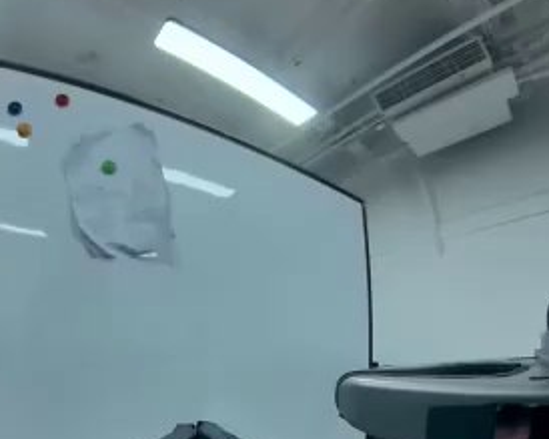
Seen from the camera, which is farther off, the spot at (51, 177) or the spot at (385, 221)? spot at (385, 221)
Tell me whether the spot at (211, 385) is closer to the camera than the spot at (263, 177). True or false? true
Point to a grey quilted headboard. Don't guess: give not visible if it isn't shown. not visible
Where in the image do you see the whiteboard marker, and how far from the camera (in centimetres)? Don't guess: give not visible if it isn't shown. not visible
